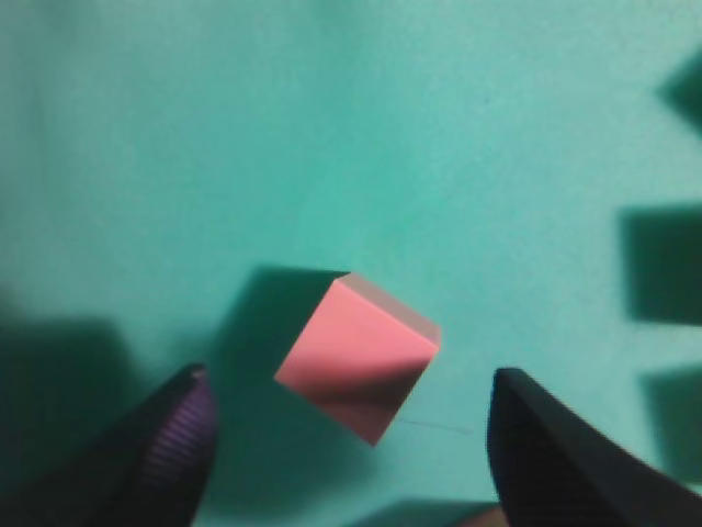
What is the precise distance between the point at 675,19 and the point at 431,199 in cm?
8.1

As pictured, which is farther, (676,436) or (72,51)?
(72,51)

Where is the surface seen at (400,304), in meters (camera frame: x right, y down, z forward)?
(0.014, 0.018, 0.156)

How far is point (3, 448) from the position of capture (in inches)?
7.33

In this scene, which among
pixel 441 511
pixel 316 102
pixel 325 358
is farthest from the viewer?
pixel 316 102

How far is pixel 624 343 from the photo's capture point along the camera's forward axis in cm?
15.0

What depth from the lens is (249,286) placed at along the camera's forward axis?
0.170 metres

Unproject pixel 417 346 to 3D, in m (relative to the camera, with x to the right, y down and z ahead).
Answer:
(0.016, 0.025, 0.130)

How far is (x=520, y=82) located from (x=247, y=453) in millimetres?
124

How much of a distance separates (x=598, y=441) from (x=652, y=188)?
0.293ft

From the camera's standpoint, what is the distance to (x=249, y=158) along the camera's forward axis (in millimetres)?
170

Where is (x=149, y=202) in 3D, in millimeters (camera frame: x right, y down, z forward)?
(-67, -14, 177)

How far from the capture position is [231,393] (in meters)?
0.170

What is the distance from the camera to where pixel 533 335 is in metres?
0.155

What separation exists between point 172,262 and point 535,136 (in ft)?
0.388

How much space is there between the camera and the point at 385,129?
162 millimetres

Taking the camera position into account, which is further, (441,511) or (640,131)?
(640,131)

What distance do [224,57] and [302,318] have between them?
0.283ft

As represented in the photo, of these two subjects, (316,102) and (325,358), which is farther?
(316,102)

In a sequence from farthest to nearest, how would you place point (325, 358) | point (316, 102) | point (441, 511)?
point (316, 102), point (325, 358), point (441, 511)

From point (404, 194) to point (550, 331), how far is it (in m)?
0.057

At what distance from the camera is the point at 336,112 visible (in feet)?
0.540

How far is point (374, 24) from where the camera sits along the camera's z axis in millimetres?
163
